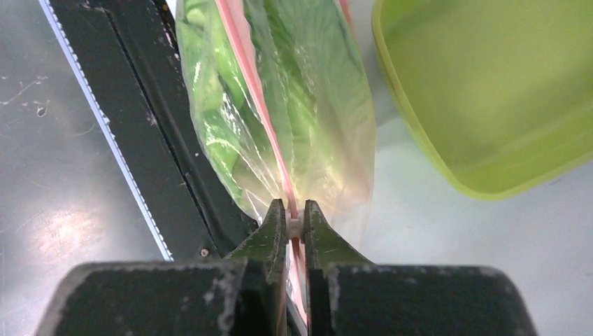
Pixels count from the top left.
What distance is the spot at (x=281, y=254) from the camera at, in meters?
Somewhere near 0.081 meters.

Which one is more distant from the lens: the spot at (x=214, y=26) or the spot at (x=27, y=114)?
The spot at (x=27, y=114) is further.

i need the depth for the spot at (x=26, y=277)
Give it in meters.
Roughly 0.385 meters from the viewpoint.

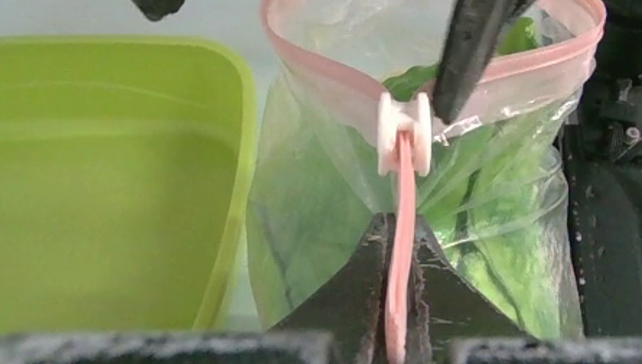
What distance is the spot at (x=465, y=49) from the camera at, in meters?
Somewhere near 0.112 meters.

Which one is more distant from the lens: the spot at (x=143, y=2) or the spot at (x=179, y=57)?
The spot at (x=179, y=57) is further.

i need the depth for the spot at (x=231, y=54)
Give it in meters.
Roughly 0.446 meters from the viewpoint.

